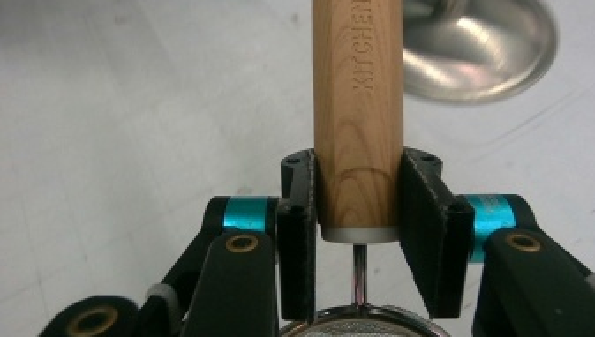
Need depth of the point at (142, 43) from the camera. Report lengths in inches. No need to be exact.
11
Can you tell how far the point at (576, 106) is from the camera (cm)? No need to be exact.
22
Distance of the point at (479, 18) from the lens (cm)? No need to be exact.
26
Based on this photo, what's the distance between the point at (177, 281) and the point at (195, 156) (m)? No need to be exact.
0.17
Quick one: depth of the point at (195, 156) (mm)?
232
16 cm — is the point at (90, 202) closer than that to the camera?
no
